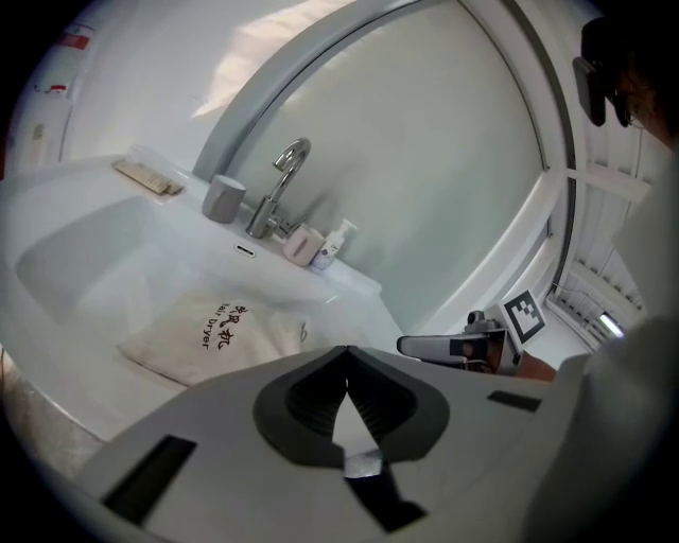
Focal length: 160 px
The 3D distance between point column 336, row 288 and point column 485, row 212 comes to 1.064 meters.
The distance between the lens and point column 348, row 249 is 0.690 meters.
In this photo, of the cup located at column 223, row 197 and point column 336, row 288, the more distant one is point column 336, row 288.
The nearer to the camera, of point column 314, row 293 and point column 424, row 149, is point column 314, row 293.
From the lens, point column 228, row 292 is about 0.356 meters away.
Of point column 278, row 208 and point column 485, row 212, the one nearer the lens is point column 278, row 208.
